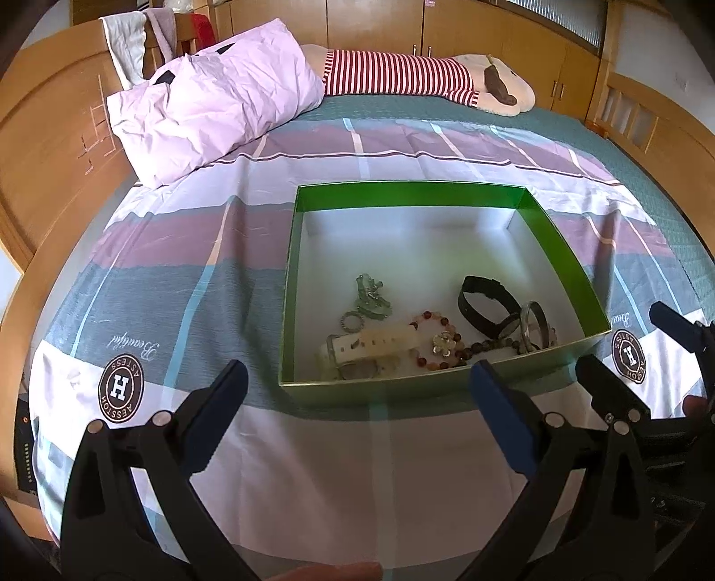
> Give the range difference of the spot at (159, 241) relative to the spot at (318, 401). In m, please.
0.144 meters
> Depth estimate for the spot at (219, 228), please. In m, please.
0.344 meters
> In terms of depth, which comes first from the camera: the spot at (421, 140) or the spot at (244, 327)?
the spot at (244, 327)
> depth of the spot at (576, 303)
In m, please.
0.213 meters
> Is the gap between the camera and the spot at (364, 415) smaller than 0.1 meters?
nope
